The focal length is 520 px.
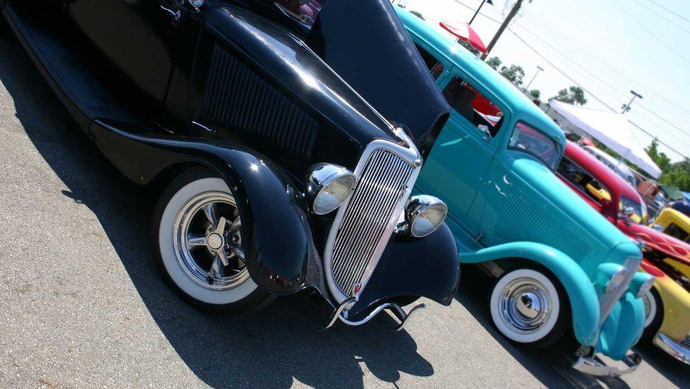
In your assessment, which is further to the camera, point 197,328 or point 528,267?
point 528,267

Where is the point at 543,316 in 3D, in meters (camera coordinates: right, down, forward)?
(1.82, 1.11, 4.73)

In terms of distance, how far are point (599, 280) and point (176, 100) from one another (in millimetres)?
4136

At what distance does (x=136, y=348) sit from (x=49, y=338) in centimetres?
36

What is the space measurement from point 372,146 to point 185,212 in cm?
109

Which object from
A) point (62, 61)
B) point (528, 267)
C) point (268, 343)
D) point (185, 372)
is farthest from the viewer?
point (528, 267)

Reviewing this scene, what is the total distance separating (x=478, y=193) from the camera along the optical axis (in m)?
5.46

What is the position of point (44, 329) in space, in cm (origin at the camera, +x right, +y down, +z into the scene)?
(-127, 57, 217)

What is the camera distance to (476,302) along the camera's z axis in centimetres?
539

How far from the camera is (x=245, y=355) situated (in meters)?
2.67

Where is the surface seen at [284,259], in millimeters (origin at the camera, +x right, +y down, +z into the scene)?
(-280, 301, 2395)

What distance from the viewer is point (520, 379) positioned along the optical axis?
4.30 metres

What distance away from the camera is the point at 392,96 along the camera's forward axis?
141 inches

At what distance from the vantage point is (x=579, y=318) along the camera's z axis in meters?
4.41

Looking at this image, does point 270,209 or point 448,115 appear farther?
point 448,115

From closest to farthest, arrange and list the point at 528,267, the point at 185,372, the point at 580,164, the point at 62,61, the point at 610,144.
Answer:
the point at 185,372 < the point at 62,61 < the point at 528,267 < the point at 580,164 < the point at 610,144

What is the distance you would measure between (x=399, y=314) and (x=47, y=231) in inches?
81.2

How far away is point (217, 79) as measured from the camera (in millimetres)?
3275

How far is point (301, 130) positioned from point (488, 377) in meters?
2.44

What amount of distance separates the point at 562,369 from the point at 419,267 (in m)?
2.69

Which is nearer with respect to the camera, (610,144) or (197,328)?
(197,328)

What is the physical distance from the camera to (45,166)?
3.35 meters

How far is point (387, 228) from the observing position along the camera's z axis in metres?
3.09
